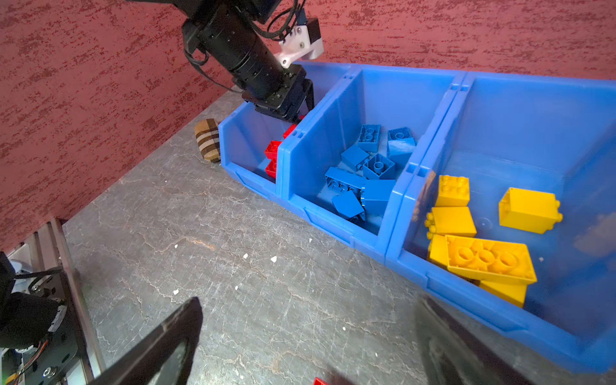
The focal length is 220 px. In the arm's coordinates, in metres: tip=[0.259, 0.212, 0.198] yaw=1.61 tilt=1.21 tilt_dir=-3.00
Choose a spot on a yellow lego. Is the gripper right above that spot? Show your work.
Yellow lego: pixel (527, 207)
Spot straight below the gripper: (350, 361)
Offset right in the picture: about 0.213 m
Offset up in the picture: about 0.119 m
Picture right, in the arm's axes = (cos(yaw), sin(yaw)) = (cos(1.61), sin(1.61)) = (-0.039, 0.999)
Picture up, in the arm's axes = (-sin(yaw), cos(yaw)) = (-0.999, -0.039)
Move = offset right * picture right + offset up * picture up = 0.213 * (-0.039, 0.999) + 0.119 * (-0.999, -0.039) = (-0.127, 0.208) m
Goal = tip + move = (0.259, 0.212) + (-0.127, 0.208) = (0.132, 0.420) m
Length of the move = sqrt((-0.127)^2 + 0.208^2) = 0.244 m
Lined up (within 0.02 m)? 0.244 >= 0.02, so no
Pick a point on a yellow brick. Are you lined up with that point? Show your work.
Yellow brick: pixel (450, 221)
Spot straight below the gripper: (350, 361)
Offset right in the picture: about 0.134 m
Offset up in the picture: about 0.115 m
Picture right, in the arm's axes = (cos(yaw), sin(yaw)) = (cos(1.61), sin(1.61)) = (-0.039, 0.999)
Picture up, in the arm's axes = (-sin(yaw), cos(yaw)) = (-0.999, -0.039)
Move = offset right * picture right + offset up * picture up = 0.134 * (-0.039, 0.999) + 0.115 * (-0.999, -0.039) = (-0.120, 0.129) m
Goal = tip + move = (0.259, 0.212) + (-0.120, 0.129) = (0.139, 0.341) m
Length of the move = sqrt((-0.120)^2 + 0.129^2) = 0.176 m
Lined up (within 0.02 m)? 0.176 >= 0.02, so no
